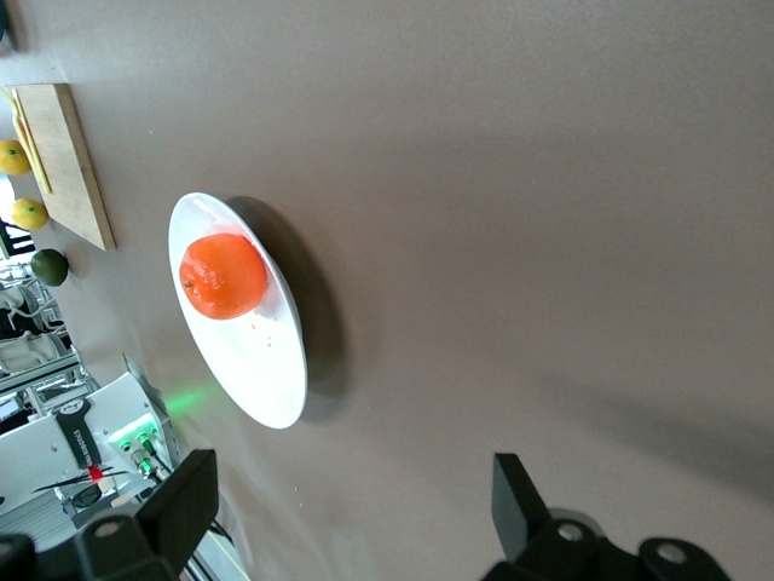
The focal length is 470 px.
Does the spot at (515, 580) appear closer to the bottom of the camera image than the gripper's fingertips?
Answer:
yes
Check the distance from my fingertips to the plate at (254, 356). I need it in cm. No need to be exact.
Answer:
33
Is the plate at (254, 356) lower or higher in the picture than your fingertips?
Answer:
higher
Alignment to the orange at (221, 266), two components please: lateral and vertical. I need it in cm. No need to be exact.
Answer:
12 to the left, then 6 up
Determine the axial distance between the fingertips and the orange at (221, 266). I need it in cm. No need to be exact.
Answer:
22
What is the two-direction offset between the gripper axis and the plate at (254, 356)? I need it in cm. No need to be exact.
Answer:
12 to the left, then 4 down
